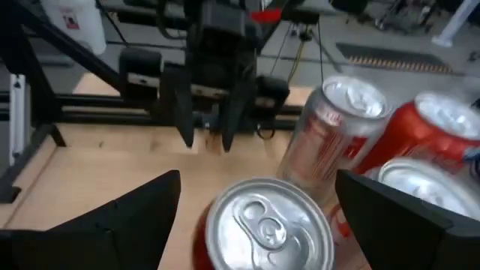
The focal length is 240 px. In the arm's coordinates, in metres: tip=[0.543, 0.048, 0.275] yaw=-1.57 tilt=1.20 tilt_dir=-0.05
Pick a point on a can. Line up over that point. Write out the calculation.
Can: at (268, 224)
Spot straight below the gripper: (248, 218)
Error right in the picture ≈ 0.010 m
Error up in the picture ≈ -0.002 m
Picture right, in the arm's axes = (cos(yaw), sin(yaw)) = (cos(-1.57), sin(-1.57)) = (0.001, -1.000)
Picture up, in the arm's axes = (-sin(yaw), cos(yaw)) = (1.000, 0.001)
Move = error right · picture right + error up · picture up = 0.010 · (0.001, -1.000) + (-0.002) · (1.000, 0.001) = (-0.002, -0.010) m
Target = tip + move = (0.543, 0.048) + (-0.002, -0.010) = (0.541, 0.038) m
Length of the move = √((-0.002)² + (-0.010)²) = 0.010 m
Lined up before the move (within 0.02 m)? 0.010 < 0.02, so yes
